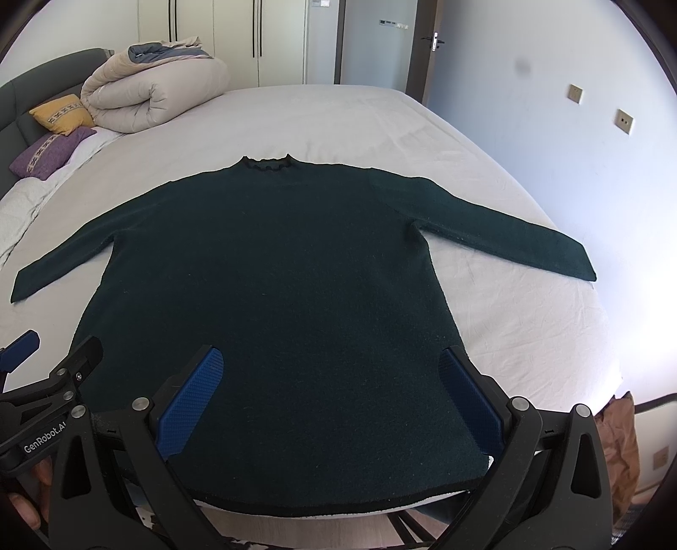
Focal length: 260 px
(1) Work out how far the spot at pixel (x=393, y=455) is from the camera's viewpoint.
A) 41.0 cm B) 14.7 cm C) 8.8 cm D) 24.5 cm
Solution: D)
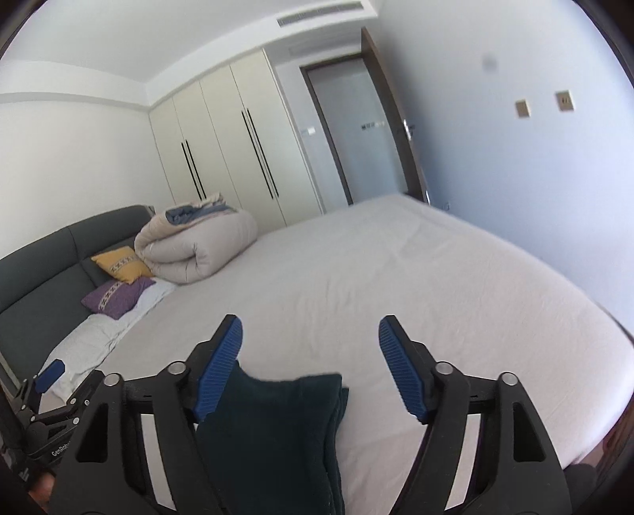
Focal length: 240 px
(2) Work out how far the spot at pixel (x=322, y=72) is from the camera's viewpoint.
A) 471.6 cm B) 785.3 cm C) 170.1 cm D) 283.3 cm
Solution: D)
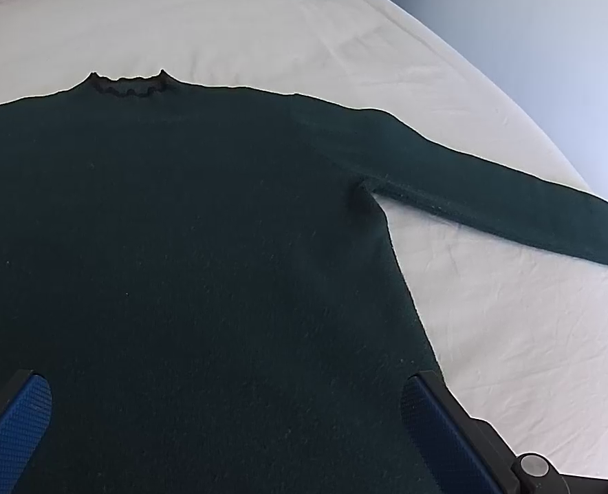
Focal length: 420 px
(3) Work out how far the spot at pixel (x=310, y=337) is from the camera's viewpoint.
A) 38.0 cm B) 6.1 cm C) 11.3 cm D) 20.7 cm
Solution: A)
